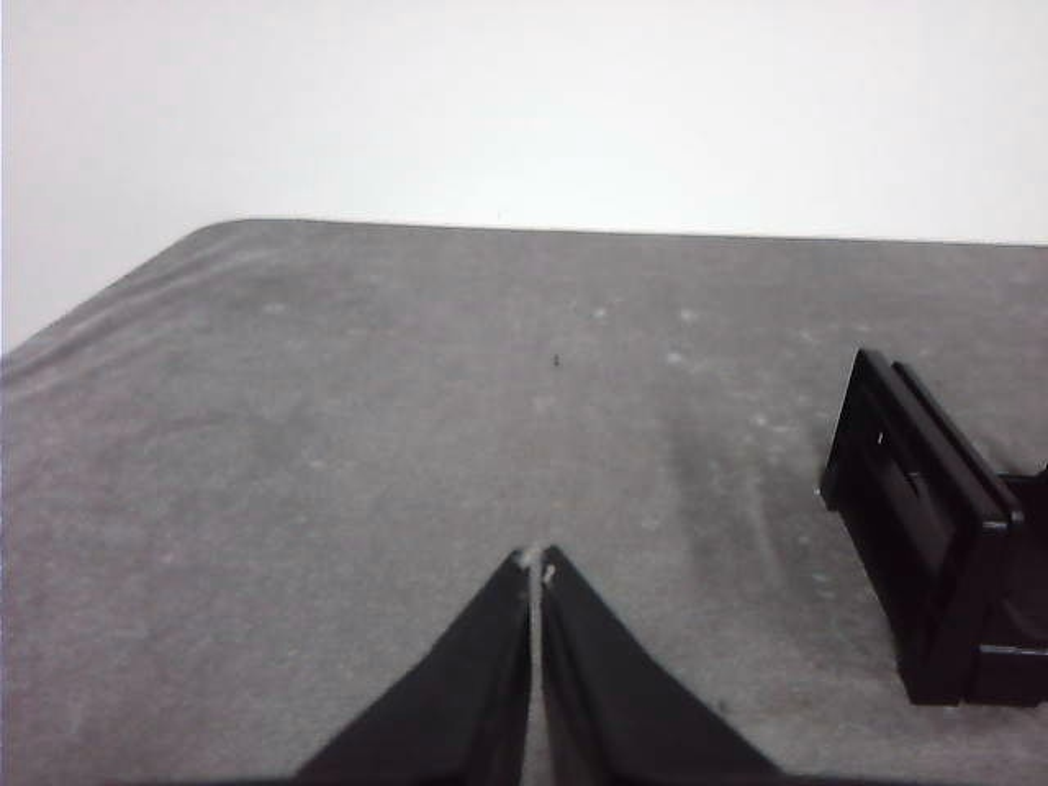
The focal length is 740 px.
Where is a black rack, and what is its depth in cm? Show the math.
Position in the image: (934, 541)
Opposite edges: (933, 400), (933, 704)
Apparent size = 704 − 400 = 304 px
True size ≈ 10.8 cm
Depth = focal length × true size ÷ apparent size = 740 × 10.8 ÷ 304 = 26.3 cm
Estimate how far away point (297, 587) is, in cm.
30.3
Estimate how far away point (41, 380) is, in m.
0.454
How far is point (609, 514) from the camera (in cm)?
34.5
